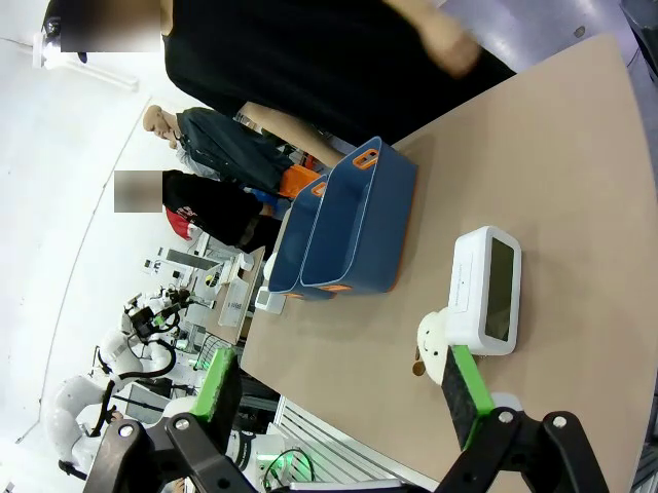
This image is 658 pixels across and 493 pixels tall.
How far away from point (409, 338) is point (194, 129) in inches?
75.92

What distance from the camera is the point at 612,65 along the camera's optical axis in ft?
1.087

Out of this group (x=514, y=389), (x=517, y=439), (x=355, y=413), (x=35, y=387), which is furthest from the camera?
(x=35, y=387)

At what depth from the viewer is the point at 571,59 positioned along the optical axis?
15.70 inches

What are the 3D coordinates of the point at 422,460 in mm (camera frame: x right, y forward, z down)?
(119, 419, 266)

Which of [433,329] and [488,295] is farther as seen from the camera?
[433,329]

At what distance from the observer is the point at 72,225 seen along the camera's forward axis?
4.242 metres

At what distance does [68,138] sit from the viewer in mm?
4153

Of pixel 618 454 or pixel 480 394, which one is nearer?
pixel 480 394

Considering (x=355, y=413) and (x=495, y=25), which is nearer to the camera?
(x=355, y=413)

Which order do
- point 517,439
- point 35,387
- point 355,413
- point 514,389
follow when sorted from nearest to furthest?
point 517,439, point 514,389, point 355,413, point 35,387

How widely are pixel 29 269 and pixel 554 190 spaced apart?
5538mm

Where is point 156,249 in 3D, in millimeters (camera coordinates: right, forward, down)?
(-2459, 4924, -67)

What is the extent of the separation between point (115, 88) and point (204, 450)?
19.510 feet

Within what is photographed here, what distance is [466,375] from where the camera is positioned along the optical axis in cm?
11.5

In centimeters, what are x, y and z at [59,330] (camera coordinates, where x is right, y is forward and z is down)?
(-367.1, 405.3, 103.8)

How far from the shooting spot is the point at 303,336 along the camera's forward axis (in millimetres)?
860

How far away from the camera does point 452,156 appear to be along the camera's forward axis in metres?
0.590

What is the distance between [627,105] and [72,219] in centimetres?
552.2

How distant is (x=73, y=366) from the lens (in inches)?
161.59

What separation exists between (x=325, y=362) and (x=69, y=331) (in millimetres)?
4977

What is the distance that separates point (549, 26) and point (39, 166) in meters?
5.726

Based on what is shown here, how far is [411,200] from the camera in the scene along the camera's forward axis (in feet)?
2.130
